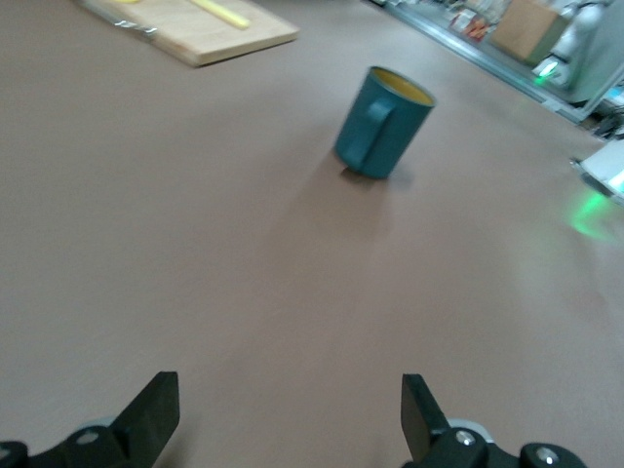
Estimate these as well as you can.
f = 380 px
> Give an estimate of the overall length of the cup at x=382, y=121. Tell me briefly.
The estimated length of the cup at x=382, y=121 is 5.0in.
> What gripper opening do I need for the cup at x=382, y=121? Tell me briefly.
The width across the cup at x=382, y=121 works out to 2.9in.
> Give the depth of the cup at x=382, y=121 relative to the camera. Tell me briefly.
The depth of the cup at x=382, y=121 is 14.4in.
